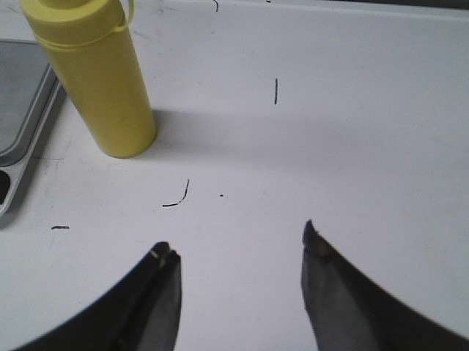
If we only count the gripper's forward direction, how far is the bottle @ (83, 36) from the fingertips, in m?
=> 0.153
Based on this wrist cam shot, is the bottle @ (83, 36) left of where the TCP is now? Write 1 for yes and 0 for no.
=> 1
